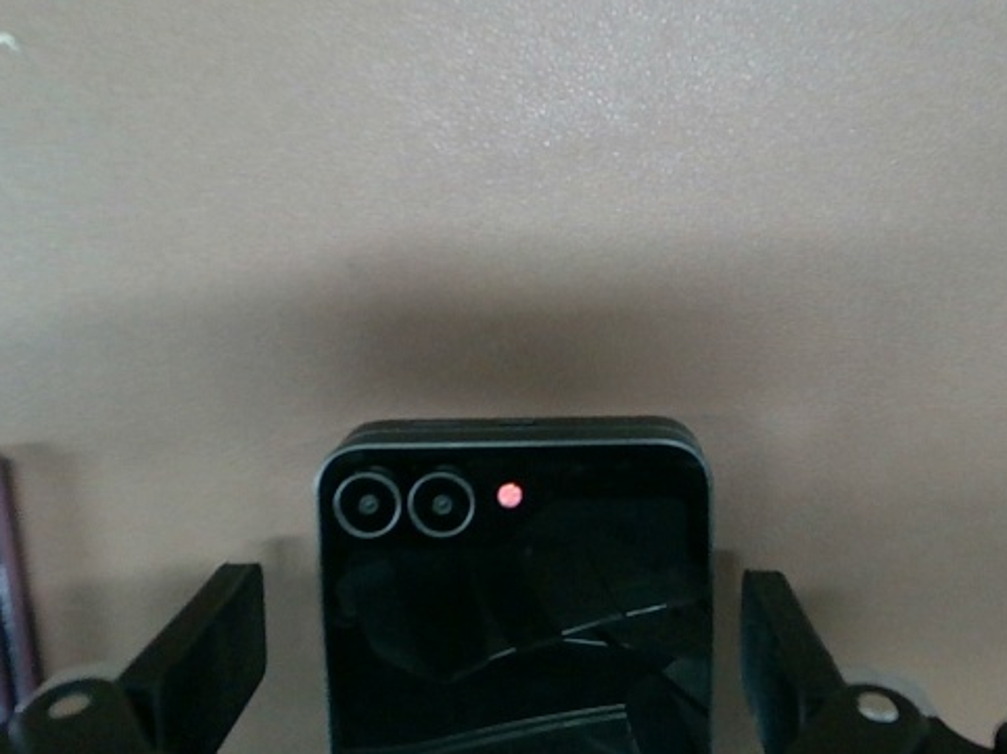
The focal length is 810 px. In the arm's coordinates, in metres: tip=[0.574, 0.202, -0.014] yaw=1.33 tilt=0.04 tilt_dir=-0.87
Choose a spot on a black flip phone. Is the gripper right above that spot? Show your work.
Black flip phone: at (519, 564)
Going straight down, the gripper lands at: (505, 586)
Gap right in the picture ≈ 0.005 m
Gap up in the picture ≈ 0.014 m
Picture right, in the arm's axes = (cos(yaw), sin(yaw)) = (cos(1.33), sin(1.33)) = (0.238, 0.971)
Picture up, in the arm's axes = (-sin(yaw), cos(yaw)) = (-0.971, 0.238)
Move = gap right × picture right + gap up × picture up = 0.005 × (0.238, 0.971) + 0.014 × (-0.971, 0.238) = (-0.012, 0.008) m
Goal = tip + move = (0.574, 0.202) + (-0.012, 0.008) = (0.562, 0.210) m
Distance to move = √((-0.012)² + 0.008²) = 0.014 m
Lined up (within 0.02 m)? 0.014 < 0.02, so yes
